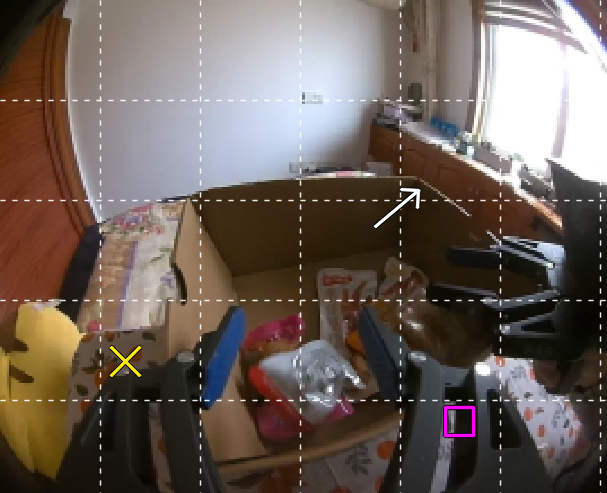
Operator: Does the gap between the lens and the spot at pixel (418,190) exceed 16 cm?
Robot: Yes
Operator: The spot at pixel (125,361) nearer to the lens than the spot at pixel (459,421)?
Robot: No
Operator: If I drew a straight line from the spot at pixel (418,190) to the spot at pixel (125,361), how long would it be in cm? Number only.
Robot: 44.0
